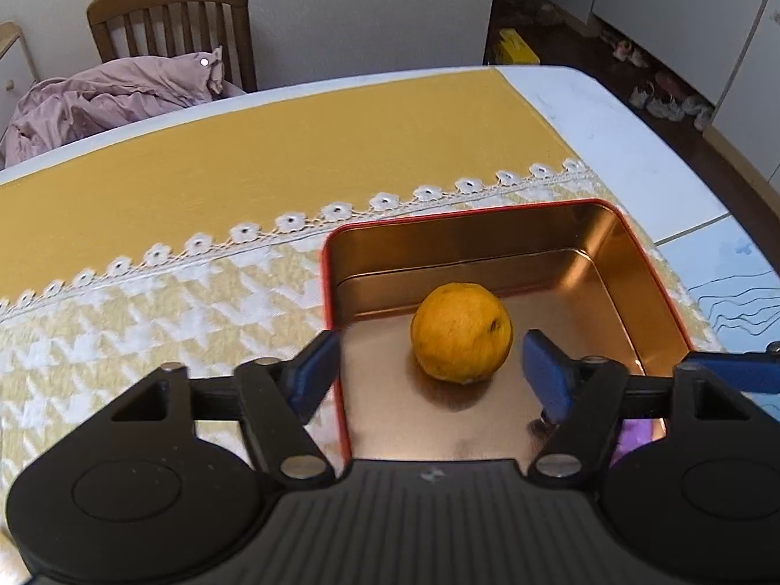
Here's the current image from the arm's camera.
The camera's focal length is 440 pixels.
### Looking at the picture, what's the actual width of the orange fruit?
5 centimeters.

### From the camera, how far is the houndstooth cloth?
25 centimeters.

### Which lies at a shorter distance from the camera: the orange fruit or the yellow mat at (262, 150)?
The orange fruit.

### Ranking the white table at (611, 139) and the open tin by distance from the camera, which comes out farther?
The white table.

